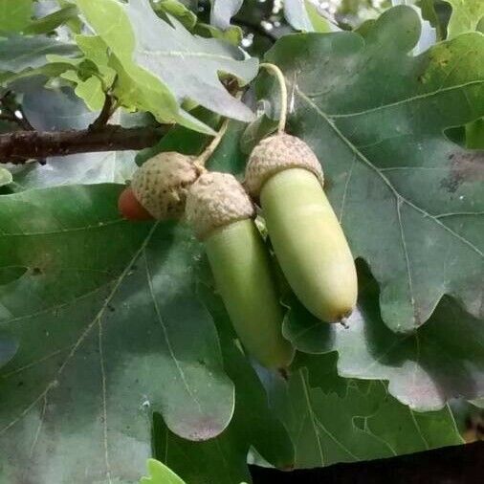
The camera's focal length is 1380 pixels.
Question: Find the depth of the acorn cluster at pixel (246,246).
Answer: Approx. 0.257 meters

Question: What depth does the camera see the acorn cap at pixel (278,161) at?
Answer: Approx. 0.256 meters

Question: Checking: how far is the brown twig at pixel (104,113) from my camera right now?
Answer: Approx. 0.288 meters

Question: So how far is the acorn at pixel (240,266) from the acorn cluster at pixel (246,246)?
Answer: Approx. 0.005 meters

